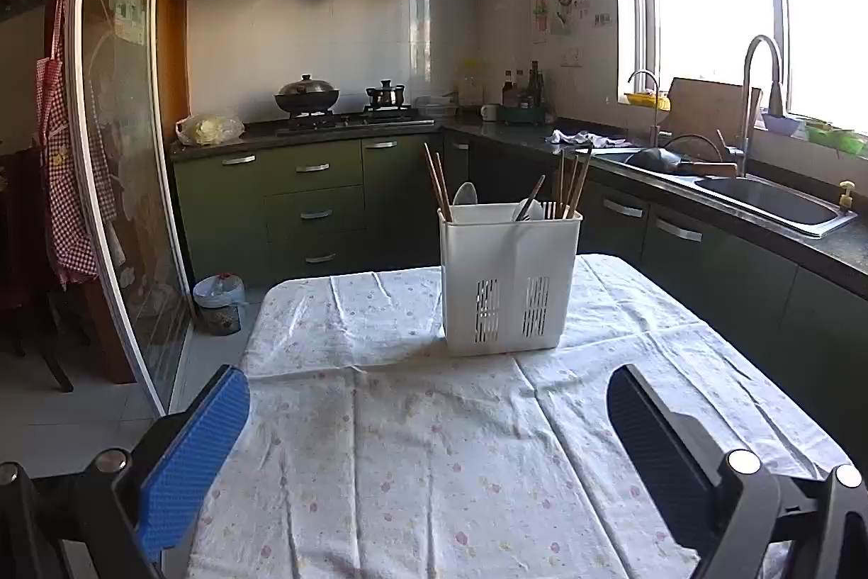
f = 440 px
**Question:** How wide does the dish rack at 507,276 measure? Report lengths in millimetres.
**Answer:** approximately 138 mm

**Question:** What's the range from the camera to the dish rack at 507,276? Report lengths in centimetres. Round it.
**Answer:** approximately 44 cm

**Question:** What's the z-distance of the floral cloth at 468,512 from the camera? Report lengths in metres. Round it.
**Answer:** approximately 0.28 m

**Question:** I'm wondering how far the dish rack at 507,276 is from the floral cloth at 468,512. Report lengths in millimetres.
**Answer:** approximately 237 mm

